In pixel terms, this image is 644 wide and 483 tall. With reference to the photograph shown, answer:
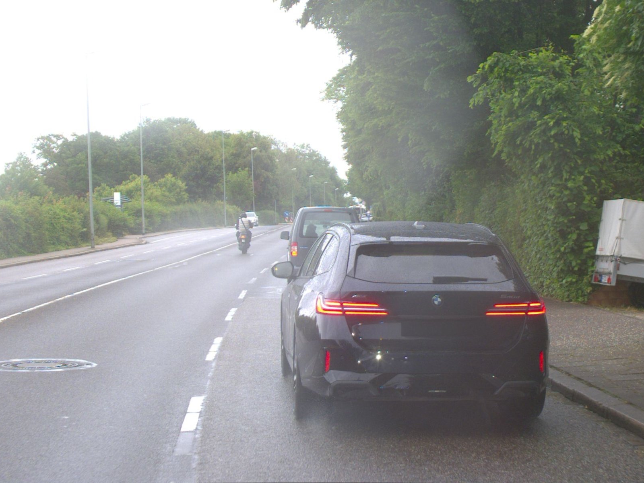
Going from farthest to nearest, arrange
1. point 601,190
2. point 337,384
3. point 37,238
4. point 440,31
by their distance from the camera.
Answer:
1. point 37,238
2. point 440,31
3. point 601,190
4. point 337,384

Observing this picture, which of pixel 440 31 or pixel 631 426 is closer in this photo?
pixel 631 426

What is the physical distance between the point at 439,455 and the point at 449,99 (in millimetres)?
21551

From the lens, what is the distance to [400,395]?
909 centimetres

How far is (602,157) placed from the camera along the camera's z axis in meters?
22.1

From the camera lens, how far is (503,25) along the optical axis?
92.0ft

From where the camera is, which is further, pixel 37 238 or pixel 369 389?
pixel 37 238

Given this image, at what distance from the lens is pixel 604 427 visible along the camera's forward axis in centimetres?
988

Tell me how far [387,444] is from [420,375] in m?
0.50

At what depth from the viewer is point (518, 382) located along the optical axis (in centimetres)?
914

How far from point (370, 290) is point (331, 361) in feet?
1.74

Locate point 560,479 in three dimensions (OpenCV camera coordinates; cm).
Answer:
(157, 156, 911)

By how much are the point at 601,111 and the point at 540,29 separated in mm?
6616

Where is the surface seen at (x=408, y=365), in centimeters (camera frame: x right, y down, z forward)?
(57, 82, 914)

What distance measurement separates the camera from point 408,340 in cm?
920

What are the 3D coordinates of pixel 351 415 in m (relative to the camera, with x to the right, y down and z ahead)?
(0.20, 1.14, 9.11)

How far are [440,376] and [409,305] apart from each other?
51 centimetres

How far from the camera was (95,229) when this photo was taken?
75.6 metres

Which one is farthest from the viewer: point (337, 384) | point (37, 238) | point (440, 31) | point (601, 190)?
point (37, 238)

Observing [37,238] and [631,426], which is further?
[37,238]

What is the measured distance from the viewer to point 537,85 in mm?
22760

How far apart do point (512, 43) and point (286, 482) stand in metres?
20.7

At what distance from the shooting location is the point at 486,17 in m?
27.7
